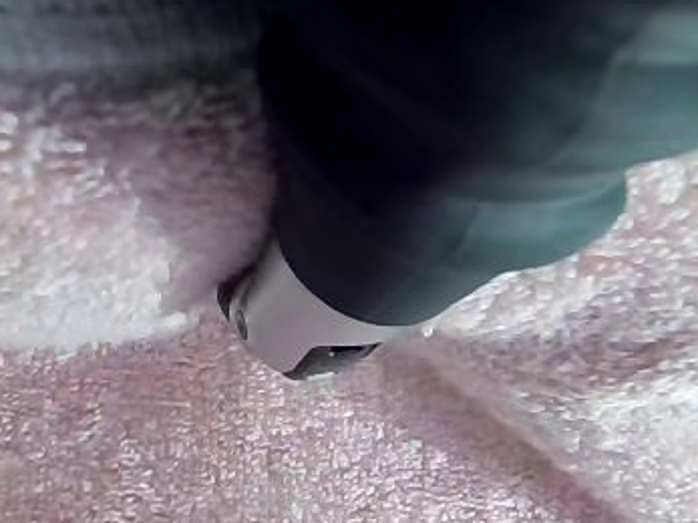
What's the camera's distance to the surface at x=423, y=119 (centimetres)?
6.6 cm
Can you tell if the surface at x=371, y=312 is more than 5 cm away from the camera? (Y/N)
Y
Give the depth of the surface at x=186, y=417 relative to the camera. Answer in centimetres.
14.3 cm
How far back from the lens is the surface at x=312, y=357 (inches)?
3.6 in
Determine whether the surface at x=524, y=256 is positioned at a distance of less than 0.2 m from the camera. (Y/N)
Y
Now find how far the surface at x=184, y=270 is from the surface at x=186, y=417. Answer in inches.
2.6 in
